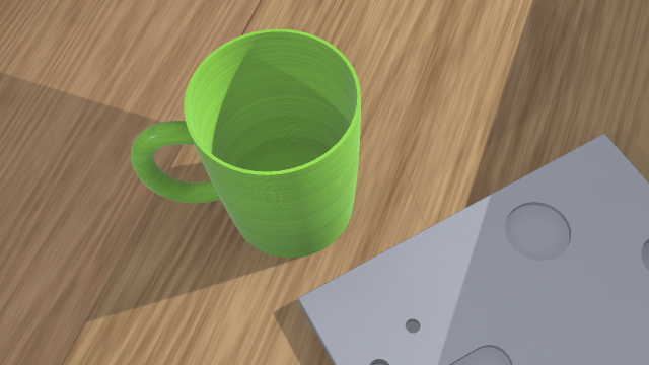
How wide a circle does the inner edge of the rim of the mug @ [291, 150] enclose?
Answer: 0.068 m
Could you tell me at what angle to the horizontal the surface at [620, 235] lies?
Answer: 0°
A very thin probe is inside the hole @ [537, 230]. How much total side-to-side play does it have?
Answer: 0.031 m
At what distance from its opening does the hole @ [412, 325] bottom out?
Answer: 0.004 m
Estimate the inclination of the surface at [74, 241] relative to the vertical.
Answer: 90°
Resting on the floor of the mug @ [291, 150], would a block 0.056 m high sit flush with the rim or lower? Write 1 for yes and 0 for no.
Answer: 1
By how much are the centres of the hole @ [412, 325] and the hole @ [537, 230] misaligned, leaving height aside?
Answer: 0.076 m
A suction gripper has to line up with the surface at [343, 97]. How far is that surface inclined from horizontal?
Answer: 88°
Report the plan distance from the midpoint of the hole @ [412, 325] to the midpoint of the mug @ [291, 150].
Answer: 0.089 m
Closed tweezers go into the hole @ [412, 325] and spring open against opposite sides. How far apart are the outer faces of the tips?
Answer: 0.007 m
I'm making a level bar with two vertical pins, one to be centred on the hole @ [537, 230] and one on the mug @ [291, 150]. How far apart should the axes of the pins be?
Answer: 0.120 m
